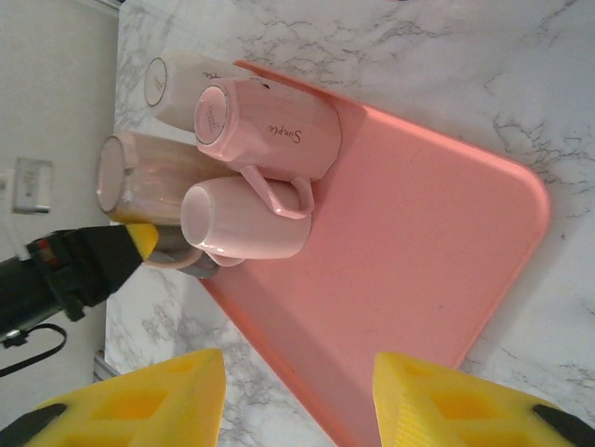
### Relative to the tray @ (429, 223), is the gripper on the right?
No

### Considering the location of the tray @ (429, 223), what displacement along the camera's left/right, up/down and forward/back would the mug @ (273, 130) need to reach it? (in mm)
117 millimeters to the right, then 72 millimeters down, then 8 millimeters back

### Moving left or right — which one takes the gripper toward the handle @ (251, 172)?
Left

